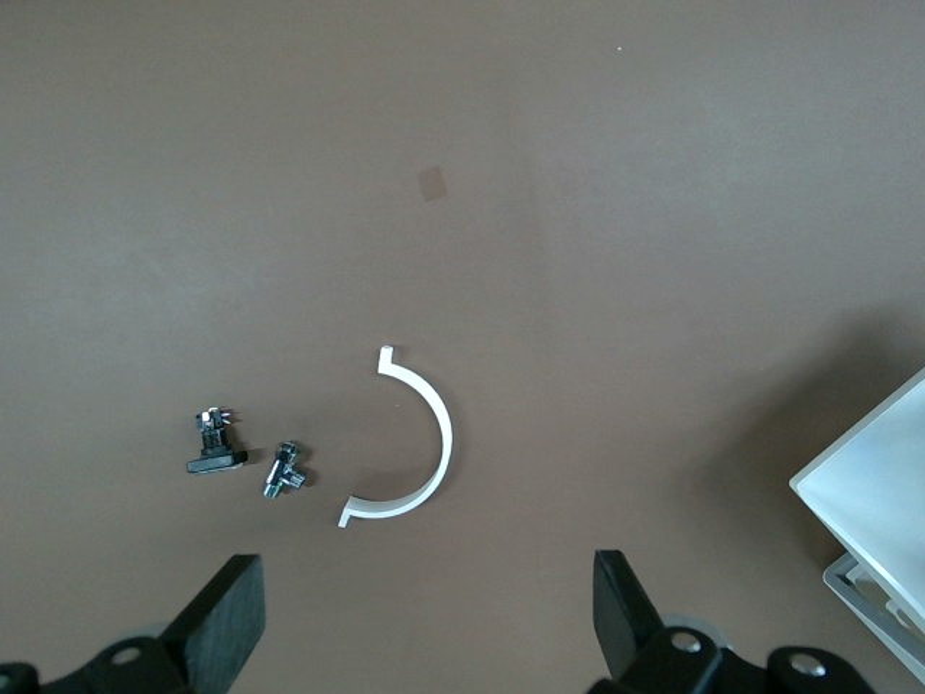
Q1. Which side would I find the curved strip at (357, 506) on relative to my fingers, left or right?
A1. left

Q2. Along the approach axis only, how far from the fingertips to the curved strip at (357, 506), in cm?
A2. 41.1

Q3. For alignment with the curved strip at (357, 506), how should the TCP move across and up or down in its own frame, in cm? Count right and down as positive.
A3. [-10.5, 13.5]

